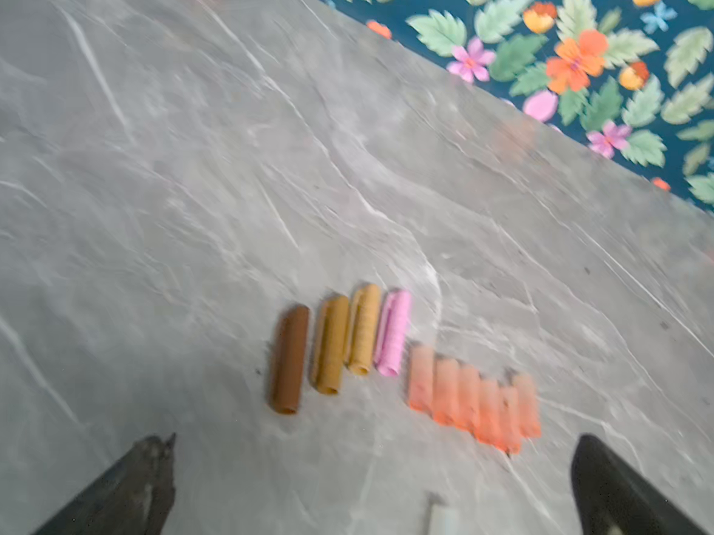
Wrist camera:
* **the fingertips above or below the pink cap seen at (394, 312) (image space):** Below.
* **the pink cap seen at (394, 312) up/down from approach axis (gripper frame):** Down 8.4 cm.
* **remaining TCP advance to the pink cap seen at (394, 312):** 15.7 cm.
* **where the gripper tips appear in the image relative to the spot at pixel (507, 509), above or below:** Above.
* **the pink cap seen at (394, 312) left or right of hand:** Right.
